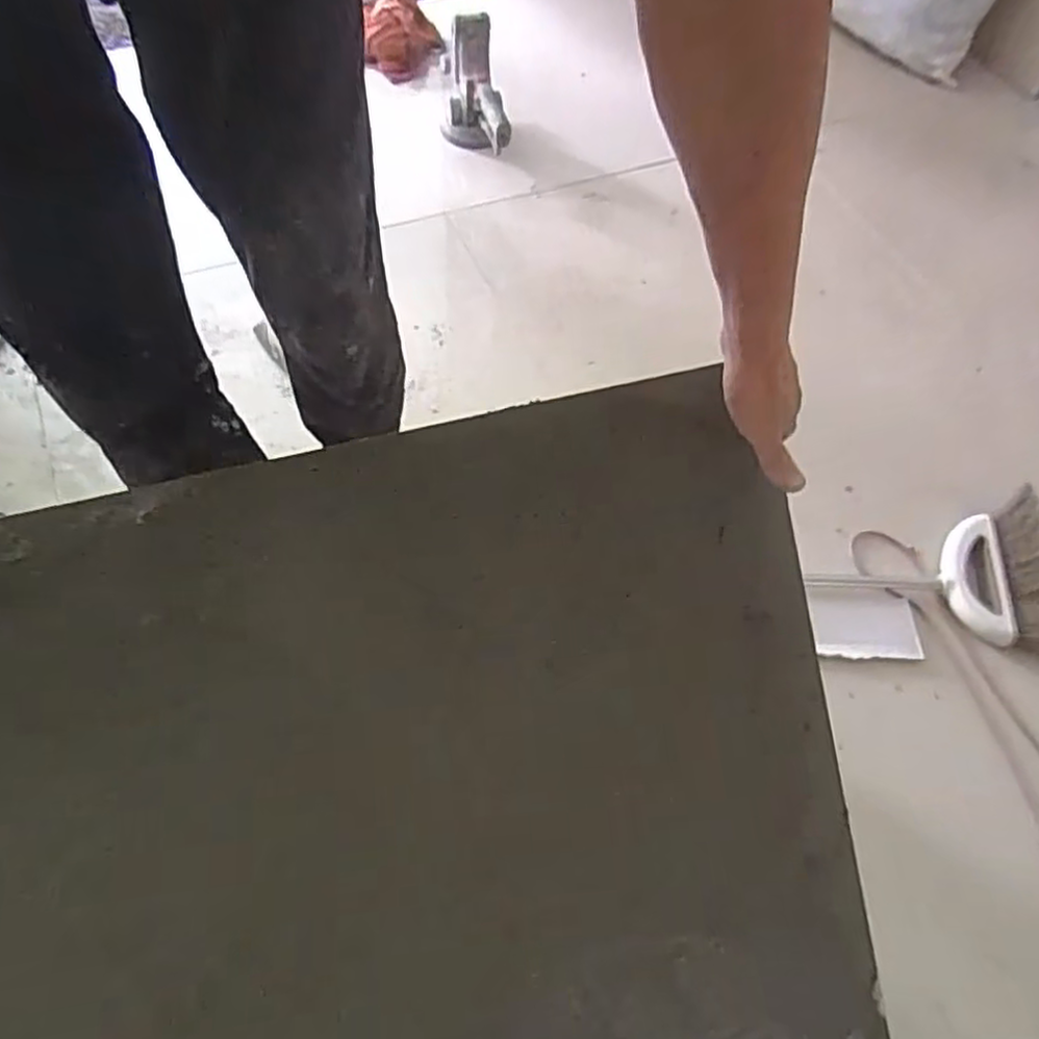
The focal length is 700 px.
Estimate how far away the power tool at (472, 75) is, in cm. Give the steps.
Edge pixels: (485, 12), (473, 151)
Physical size across the view ≈ 28.4 cm
Size in the image = √((485 - 473)² + (151 - 12)²) = 140 px
Depth = focal length · physical size / size in the image = 700 · 28.4 / 140 = 142.0 cm
